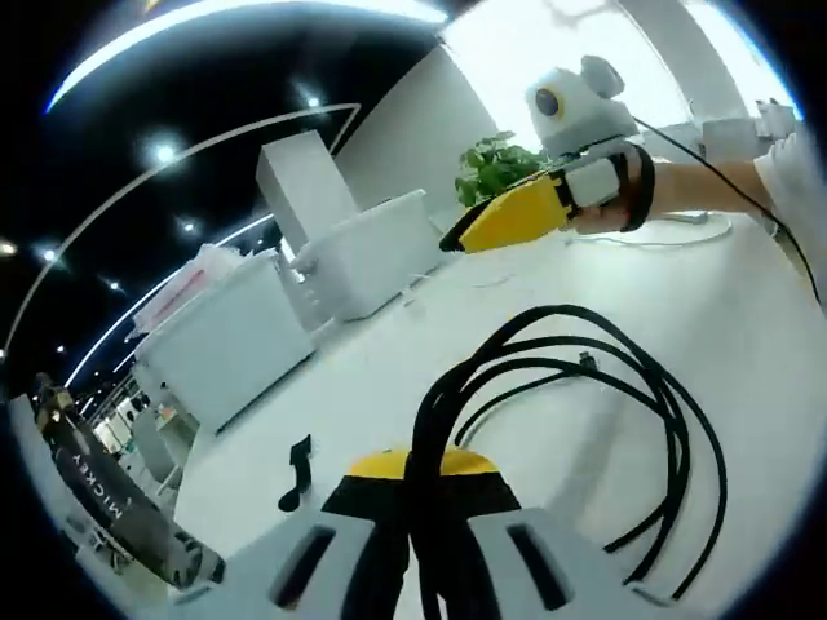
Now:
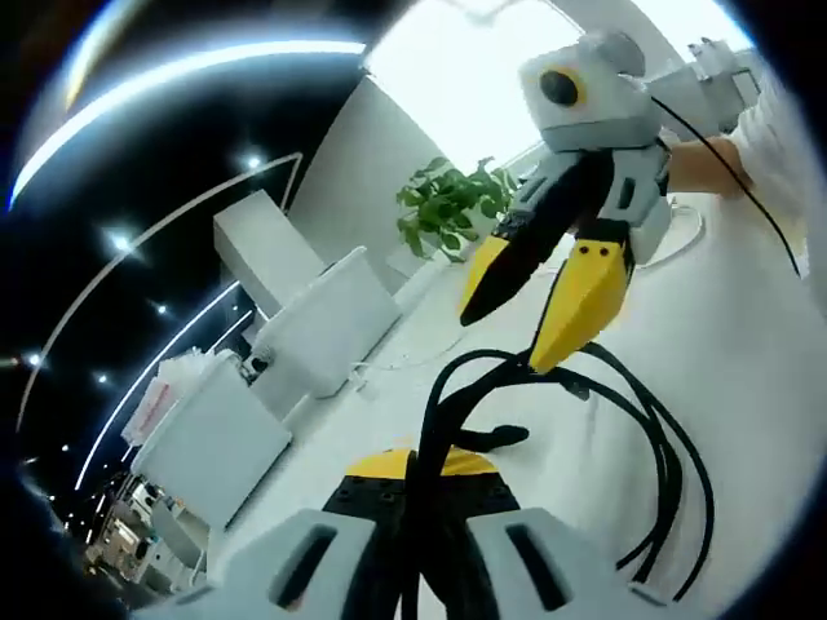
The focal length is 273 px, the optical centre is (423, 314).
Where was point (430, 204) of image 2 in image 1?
[493, 169]
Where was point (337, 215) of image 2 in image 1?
[384, 170]
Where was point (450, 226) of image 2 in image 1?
hidden
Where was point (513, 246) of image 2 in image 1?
moved
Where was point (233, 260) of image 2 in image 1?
[272, 191]
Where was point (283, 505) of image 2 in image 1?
[297, 407]
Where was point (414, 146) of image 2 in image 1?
[476, 120]
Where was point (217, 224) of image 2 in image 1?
[264, 154]
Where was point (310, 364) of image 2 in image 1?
[352, 282]
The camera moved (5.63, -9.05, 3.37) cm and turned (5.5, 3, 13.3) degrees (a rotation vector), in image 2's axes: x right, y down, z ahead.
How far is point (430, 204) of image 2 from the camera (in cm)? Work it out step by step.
Same point in image 1: (493, 169)
Lens distortion: too large to triangulate
Depth by eye ≈ 75.9 cm
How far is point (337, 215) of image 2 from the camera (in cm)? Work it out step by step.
Same point in image 1: (384, 170)
Lens distortion: too large to triangulate
Depth by eye ≈ 354.3 cm
